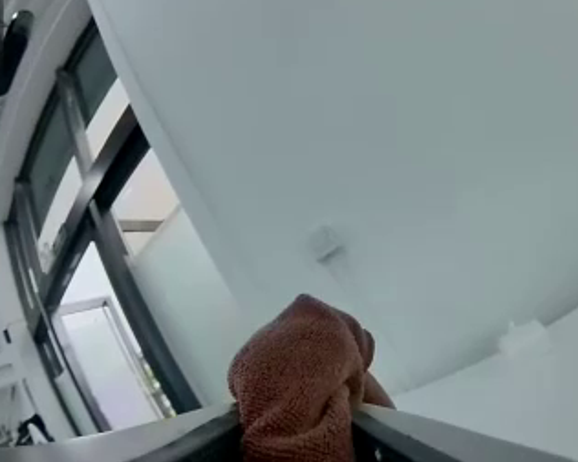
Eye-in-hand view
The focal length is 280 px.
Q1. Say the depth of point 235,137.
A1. About 99.0 centimetres from the camera.

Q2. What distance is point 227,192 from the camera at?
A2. Depth: 99.5 centimetres.

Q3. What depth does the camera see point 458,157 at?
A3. 67.2 centimetres from the camera.

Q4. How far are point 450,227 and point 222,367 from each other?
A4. Close to 132.3 centimetres.

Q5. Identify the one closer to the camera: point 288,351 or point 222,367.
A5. Going with point 288,351.

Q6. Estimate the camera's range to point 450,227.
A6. Point 450,227 sits about 67.5 centimetres away.

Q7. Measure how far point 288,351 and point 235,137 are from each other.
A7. About 99.7 centimetres, straight-line.

